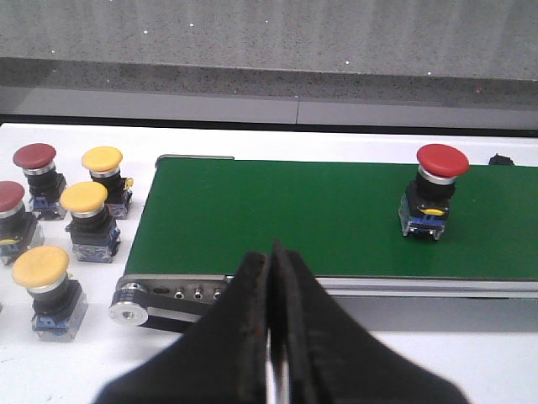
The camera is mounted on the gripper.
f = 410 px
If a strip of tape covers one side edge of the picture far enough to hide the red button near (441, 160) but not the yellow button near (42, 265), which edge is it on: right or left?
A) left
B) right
B
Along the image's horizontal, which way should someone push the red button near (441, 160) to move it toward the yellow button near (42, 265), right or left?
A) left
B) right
A
